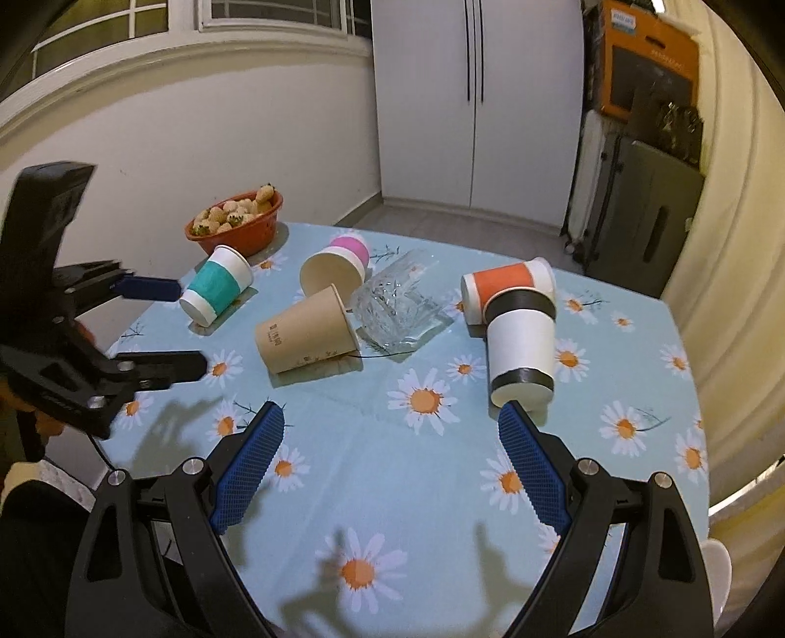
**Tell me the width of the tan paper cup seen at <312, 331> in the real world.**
Around 5.6 centimetres across.

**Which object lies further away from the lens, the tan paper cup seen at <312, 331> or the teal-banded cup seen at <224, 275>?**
The teal-banded cup.

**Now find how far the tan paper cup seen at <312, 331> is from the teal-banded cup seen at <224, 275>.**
Looks like 17.3 centimetres.

